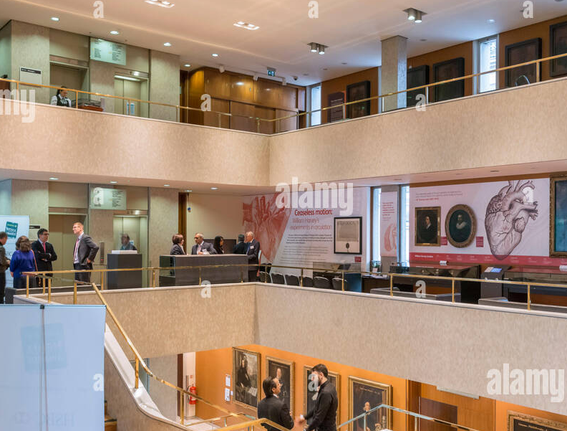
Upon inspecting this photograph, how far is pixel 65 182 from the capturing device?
15.2 meters

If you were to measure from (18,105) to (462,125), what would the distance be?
9.44 m

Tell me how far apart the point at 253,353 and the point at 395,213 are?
19.5 feet

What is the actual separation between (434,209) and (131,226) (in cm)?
857

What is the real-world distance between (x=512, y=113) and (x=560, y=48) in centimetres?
353

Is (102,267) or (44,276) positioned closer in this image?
(44,276)

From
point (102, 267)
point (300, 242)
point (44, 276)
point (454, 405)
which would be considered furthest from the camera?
point (300, 242)

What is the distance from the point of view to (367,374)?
1404 centimetres

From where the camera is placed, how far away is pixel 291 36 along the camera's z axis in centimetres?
1537

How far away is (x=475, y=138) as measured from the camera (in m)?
11.4

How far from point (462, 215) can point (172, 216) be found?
842 centimetres

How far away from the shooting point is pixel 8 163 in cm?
1234

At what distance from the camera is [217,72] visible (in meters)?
18.6

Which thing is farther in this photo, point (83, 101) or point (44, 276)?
point (83, 101)

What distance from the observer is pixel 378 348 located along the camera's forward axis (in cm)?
1099

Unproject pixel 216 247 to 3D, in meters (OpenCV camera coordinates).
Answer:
(-1.76, 0.86, 15.10)

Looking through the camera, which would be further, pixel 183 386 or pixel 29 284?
pixel 183 386

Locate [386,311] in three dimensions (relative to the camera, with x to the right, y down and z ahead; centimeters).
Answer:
(201, 187, 1088)

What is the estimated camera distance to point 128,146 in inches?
552

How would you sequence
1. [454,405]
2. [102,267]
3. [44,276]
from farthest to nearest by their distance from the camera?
[102,267], [454,405], [44,276]

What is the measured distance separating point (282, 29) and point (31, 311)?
11.9 meters

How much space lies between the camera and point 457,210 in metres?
14.2

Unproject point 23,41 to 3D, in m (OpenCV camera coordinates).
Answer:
(-6.50, -4.35, 14.67)
